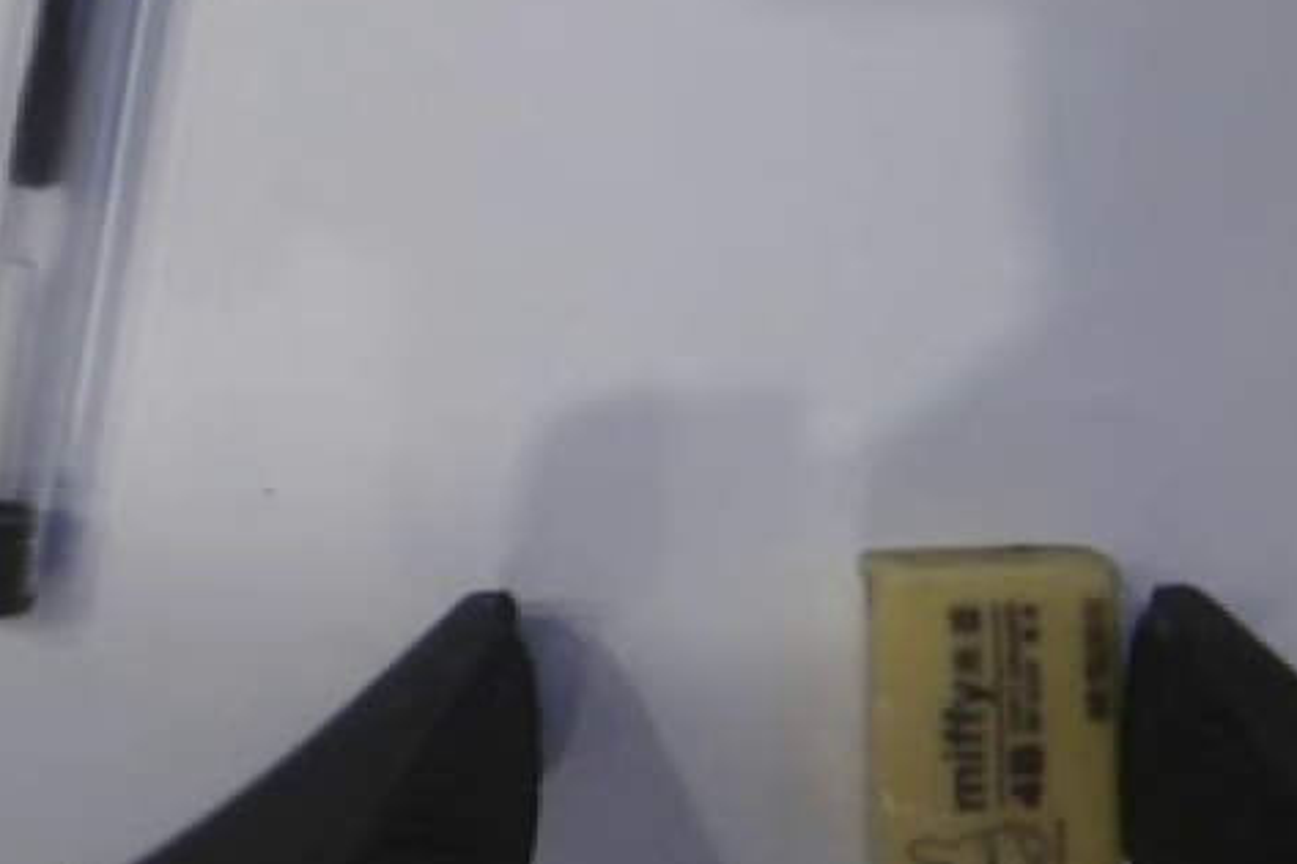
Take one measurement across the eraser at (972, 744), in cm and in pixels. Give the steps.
Physical size ≈ 2.1 cm
Opposite edges: (868, 747), (1118, 742)
Size in pixels = √((1118 − 868)² + (747 − 742)²) = 250 px
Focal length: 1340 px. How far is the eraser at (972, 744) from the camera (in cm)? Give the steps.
Depth = focal length × physical size / size in pixels = 1340 × 2.1 / 250 = 11.3 cm
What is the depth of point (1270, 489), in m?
0.13
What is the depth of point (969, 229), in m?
0.12
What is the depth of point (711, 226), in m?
0.12
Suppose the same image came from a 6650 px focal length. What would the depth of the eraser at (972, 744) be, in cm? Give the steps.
Depth = focal length × physical size / size in pixels = 6650 × 2.1 / 250 = 55.9 cm
